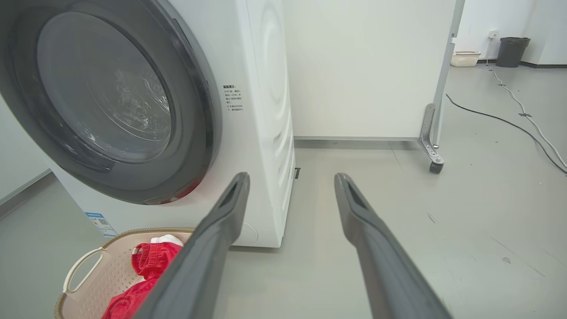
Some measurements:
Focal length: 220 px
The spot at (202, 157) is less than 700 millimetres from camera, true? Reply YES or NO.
YES
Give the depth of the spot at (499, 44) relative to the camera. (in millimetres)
2184 millimetres
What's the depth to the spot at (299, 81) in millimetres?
885 millimetres
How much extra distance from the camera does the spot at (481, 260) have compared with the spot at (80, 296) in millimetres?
101 millimetres
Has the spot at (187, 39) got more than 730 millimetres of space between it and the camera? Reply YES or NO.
NO
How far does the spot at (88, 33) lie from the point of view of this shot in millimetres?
363 millimetres
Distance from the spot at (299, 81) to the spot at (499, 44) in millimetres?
2725 millimetres
